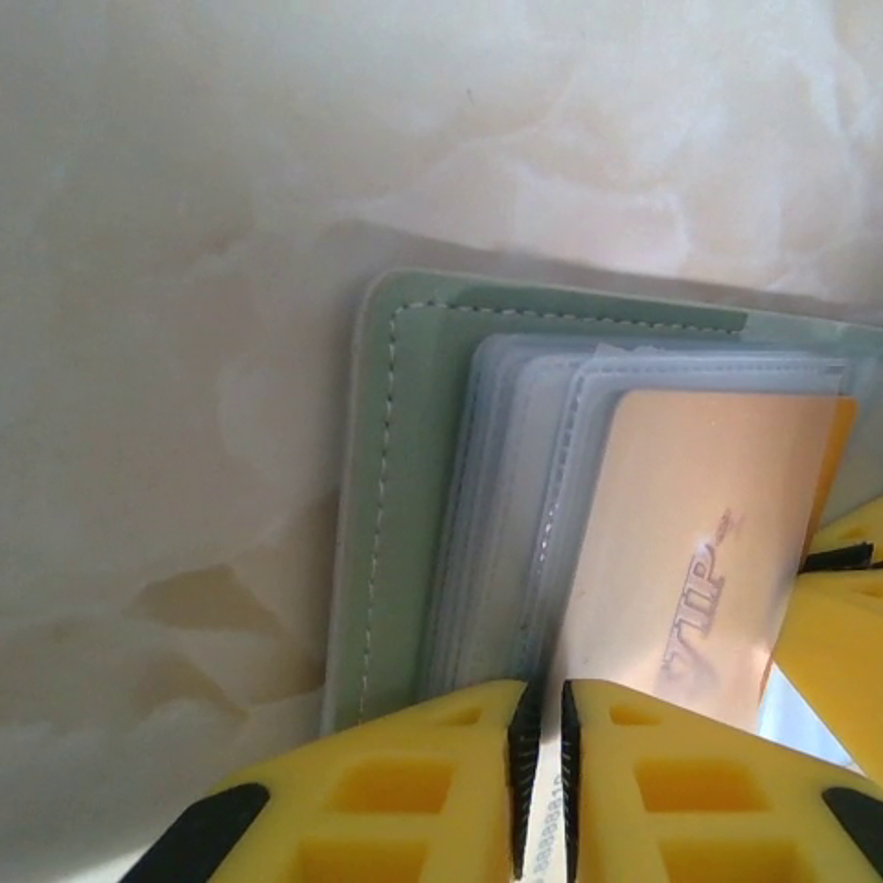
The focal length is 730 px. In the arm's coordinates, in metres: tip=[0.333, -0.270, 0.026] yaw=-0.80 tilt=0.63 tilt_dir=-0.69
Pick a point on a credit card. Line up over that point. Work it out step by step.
Credit card: at (698, 534)
Where the gripper would land: (533, 700)
Gap right in the picture ≈ 0.028 m
Gap up in the picture ≈ 0.017 m
Picture right, in the arm's axes = (cos(yaw), sin(yaw)) = (cos(-0.80), sin(-0.80)) = (0.697, -0.717)
Picture up, in the arm's axes = (-sin(yaw), cos(yaw)) = (0.717, 0.697)
Move = gap right · picture right + gap up · picture up = 0.028 · (0.697, -0.717) + 0.017 · (0.717, 0.697) = (0.032, -0.008) m
Target = tip + move = (0.333, -0.270) + (0.032, -0.008) = (0.365, -0.278) m
Distance to move = √(0.032² + (-0.008)²) = 0.033 m
Already lined up (within 0.02 m)? 0.033 ≥ 0.02, so no
